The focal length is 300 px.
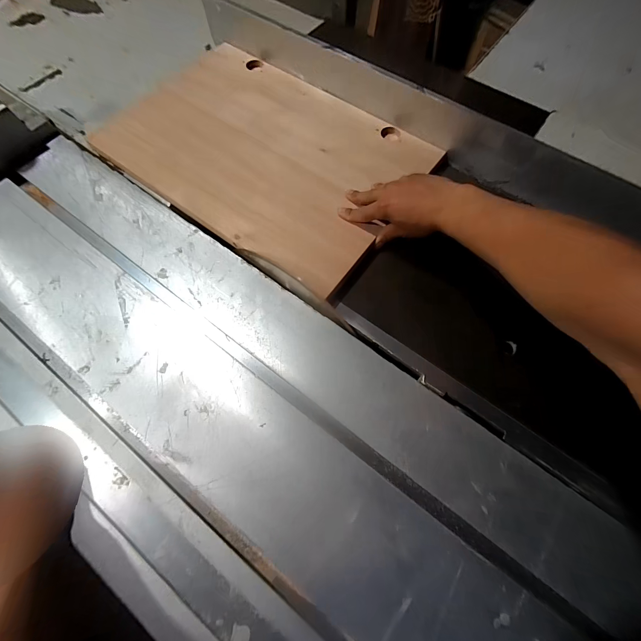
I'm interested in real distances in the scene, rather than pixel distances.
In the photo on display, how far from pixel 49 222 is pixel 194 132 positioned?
0.280m

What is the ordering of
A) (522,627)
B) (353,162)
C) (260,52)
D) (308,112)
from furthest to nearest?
(260,52) → (308,112) → (353,162) → (522,627)

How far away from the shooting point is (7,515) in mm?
323

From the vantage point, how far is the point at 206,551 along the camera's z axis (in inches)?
12.63

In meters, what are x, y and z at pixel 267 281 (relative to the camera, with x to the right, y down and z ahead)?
(-0.078, -0.058, 0.441)

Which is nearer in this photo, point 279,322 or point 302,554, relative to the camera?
point 302,554

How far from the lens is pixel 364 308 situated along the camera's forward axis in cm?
50.6

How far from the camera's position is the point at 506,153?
1.531 feet

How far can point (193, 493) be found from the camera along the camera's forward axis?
0.340 metres

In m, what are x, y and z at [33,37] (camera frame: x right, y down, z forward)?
(-0.679, -0.670, 0.700)

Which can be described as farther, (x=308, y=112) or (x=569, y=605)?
(x=308, y=112)

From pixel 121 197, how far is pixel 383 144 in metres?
0.460

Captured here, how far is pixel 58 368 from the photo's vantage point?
399mm

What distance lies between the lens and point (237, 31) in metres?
0.604

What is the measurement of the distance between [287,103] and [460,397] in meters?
0.596

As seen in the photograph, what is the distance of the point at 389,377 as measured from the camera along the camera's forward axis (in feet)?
1.285

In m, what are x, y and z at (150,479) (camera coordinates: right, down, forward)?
(-0.198, 0.186, 0.345)

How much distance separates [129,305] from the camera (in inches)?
16.63

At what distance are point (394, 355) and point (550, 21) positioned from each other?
1285 mm

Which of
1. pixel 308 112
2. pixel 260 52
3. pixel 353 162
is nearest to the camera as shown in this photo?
pixel 353 162

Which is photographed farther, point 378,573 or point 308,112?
point 308,112

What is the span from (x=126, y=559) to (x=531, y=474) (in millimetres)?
466

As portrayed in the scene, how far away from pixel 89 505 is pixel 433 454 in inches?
15.76
